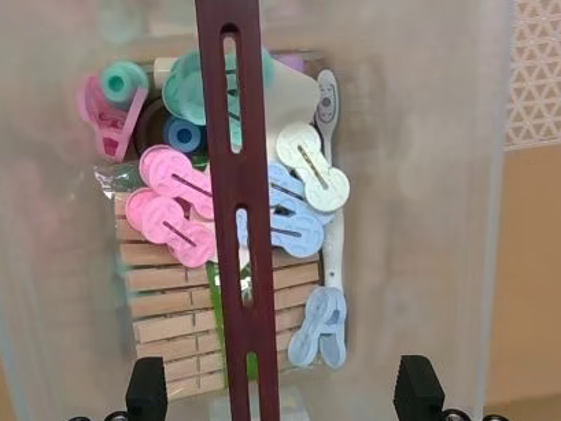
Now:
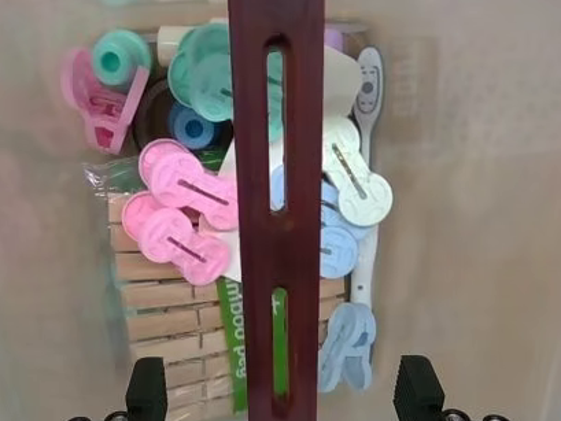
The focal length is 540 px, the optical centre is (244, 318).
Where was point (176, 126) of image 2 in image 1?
[169, 135]
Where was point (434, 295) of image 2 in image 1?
[398, 282]
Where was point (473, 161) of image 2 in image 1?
[421, 162]
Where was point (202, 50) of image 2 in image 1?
[188, 69]
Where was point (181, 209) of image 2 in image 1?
[174, 198]
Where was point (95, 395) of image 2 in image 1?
[102, 381]
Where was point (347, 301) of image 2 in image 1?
[321, 285]
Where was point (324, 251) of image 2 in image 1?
[293, 233]
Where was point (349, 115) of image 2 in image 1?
[311, 123]
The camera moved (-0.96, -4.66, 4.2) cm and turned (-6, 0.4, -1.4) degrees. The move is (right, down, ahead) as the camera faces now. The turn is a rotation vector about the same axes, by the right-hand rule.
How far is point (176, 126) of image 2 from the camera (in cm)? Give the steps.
In image 1: (169, 135)
Lens distortion: small
Without the rotation = (169, 135) rotated by (6, -0.4, 1.4) degrees = (167, 67)
Parallax in y = 67 - 126 = -59 px
Pixels from centre = 67 - 318 = -251 px
Depth = (focal length × move down - pixels from centre × move ahead) / parallax = (540 × (-4.66) - (-251) × 4.2) / (-59) = (-2516.4 - (-1054.2)) / (-59) = -1462.2 / (-59) = 24.8 cm
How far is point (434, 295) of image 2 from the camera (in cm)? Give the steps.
In image 1: (398, 282)
Lens distortion: small
Without the rotation = (398, 282) rotated by (6, -0.4, 1.4) degrees = (397, 229)
Parallax in y = 229 - 295 = -66 px
Pixels from centre = 229 - 318 = -89 px
Depth = (focal length × move down - pixels from centre × move ahead) / parallax = (540 × (-4.66) - (-89) × 4.2) / (-66) = (-2516.4 - (-373.8)) / (-66) = -2142.6 / (-66) = 32.5 cm
